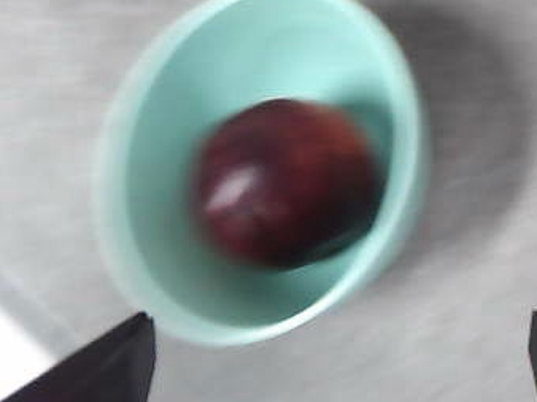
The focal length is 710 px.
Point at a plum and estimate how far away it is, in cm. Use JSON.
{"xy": [288, 186], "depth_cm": 23.2}
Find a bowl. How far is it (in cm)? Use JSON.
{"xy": [259, 43], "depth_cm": 28.0}
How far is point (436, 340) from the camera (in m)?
0.253
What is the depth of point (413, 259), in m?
0.263
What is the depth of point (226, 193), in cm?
23.4
